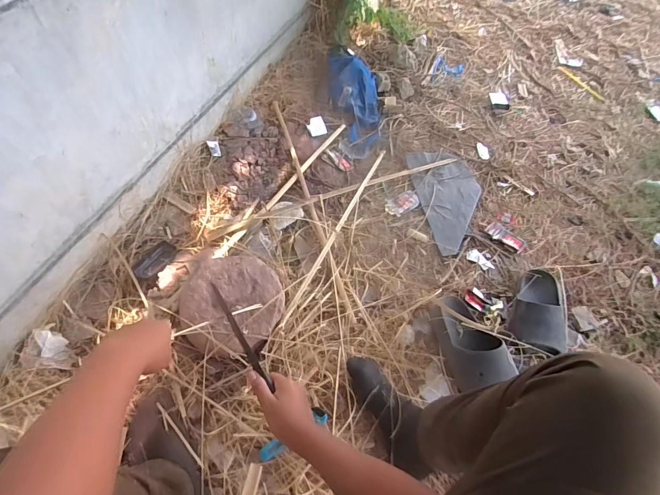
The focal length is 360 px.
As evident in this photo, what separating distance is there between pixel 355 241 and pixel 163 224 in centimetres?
49.9

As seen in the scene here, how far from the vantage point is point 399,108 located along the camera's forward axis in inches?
50.00

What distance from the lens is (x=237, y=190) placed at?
40.03 inches

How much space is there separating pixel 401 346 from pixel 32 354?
0.758m

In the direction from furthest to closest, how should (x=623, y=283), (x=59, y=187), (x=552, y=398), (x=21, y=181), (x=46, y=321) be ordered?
(x=623, y=283) → (x=46, y=321) → (x=59, y=187) → (x=21, y=181) → (x=552, y=398)

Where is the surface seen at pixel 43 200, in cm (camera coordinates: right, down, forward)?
(-51.6, -8.4, 65.2)

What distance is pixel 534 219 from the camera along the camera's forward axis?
104.3 centimetres

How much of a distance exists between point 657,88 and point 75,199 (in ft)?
6.338

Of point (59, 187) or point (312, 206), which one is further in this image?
point (312, 206)

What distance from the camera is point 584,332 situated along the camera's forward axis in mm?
840

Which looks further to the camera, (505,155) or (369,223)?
(505,155)

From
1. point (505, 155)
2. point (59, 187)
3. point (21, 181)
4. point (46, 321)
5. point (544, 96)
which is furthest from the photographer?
point (544, 96)

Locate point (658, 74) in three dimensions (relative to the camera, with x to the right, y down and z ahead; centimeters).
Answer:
(128.5, -67.6, 141.8)

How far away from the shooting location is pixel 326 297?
88.5 cm

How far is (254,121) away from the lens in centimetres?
112.9

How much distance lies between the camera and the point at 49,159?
2.069 ft

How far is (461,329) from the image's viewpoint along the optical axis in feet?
2.689

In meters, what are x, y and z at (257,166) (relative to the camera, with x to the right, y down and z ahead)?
(-0.215, -0.242, 1.078)

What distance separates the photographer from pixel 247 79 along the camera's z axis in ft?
3.728

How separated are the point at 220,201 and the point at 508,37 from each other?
1.432 m

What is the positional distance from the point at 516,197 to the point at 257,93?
0.882m

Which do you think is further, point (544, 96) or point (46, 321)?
point (544, 96)

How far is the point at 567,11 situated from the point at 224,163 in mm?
1698
